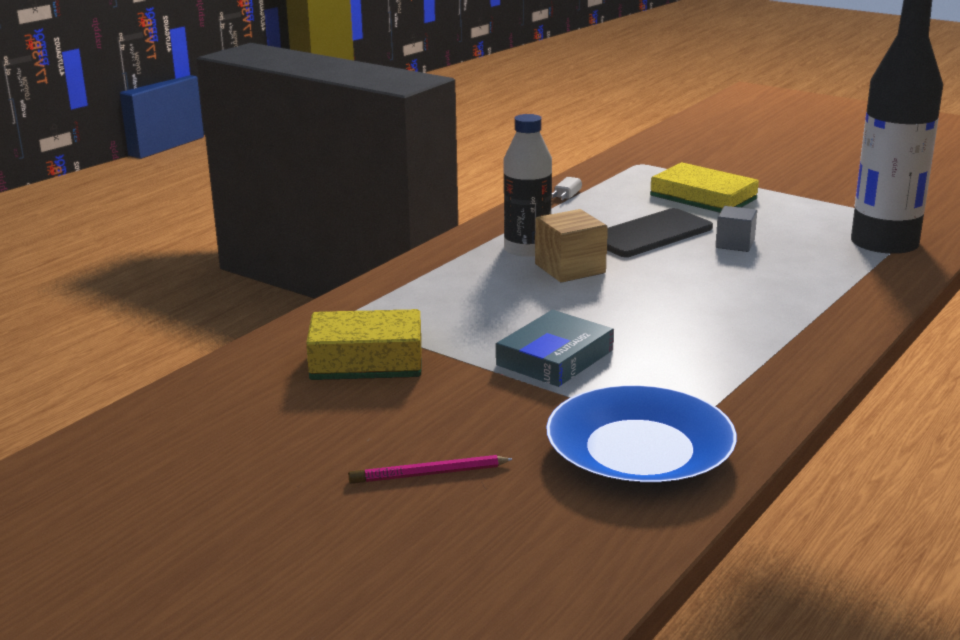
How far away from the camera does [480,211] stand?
3.37m

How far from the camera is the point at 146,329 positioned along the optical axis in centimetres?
273.5

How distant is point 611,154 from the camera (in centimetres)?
174.2

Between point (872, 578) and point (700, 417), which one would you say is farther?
point (872, 578)

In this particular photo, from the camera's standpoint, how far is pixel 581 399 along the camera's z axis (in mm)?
1078

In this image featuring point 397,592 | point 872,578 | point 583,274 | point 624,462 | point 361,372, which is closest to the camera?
point 397,592

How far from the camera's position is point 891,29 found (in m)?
5.24

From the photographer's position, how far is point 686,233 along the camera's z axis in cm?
145.1

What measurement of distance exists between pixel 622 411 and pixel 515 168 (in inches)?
15.42

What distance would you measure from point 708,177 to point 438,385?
58.8 cm

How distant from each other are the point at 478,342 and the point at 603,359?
4.90 inches

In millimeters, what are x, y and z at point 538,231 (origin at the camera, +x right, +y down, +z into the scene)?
(64, -97, 1366)

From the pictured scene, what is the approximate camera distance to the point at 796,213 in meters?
1.52

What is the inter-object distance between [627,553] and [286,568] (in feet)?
0.81

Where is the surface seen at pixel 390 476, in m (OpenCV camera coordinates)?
(-0.071, 0.125, 0.998)

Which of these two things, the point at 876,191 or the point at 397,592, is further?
the point at 876,191

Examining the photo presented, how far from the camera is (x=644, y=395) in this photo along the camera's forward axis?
1088 mm

